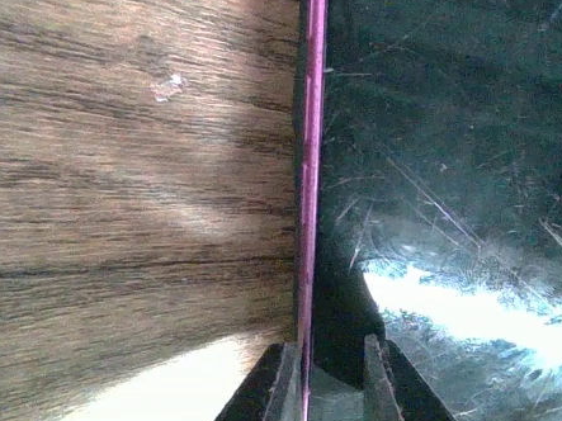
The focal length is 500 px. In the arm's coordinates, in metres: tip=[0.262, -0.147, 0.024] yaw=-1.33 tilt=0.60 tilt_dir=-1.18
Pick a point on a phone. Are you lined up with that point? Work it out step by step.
Phone: pixel (516, 29)
Where the gripper would land if lowered straight down: (314, 353)
Offset right in the picture: about 0.041 m
Offset up in the picture: about 0.062 m
Picture right, in the arm's axes = (cos(yaw), sin(yaw)) = (cos(-1.33), sin(-1.33)) = (0.238, -0.971)
Picture up, in the arm's axes = (-sin(yaw), cos(yaw)) = (0.971, 0.238)
Move = offset right * picture right + offset up * picture up = 0.041 * (0.238, -0.971) + 0.062 * (0.971, 0.238) = (0.070, -0.025) m
New position = tip + move = (0.262, -0.147) + (0.070, -0.025) = (0.332, -0.172) m
Length of the move = sqrt(0.070^2 + (-0.025)^2) = 0.074 m
Lined up (within 0.02 m)? 0.074 >= 0.02, so no
